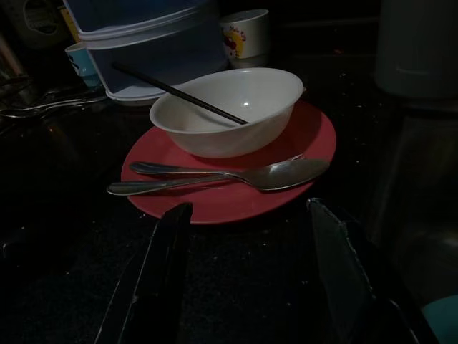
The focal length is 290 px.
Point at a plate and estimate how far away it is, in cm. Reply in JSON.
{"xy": [223, 201], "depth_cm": 23.6}
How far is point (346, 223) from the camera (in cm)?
8.3
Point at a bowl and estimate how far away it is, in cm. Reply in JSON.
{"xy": [261, 96], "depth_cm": 32.9}
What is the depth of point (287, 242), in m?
0.201
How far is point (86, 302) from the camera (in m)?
0.191
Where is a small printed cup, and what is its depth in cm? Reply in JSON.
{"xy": [245, 29], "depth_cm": 44.7}
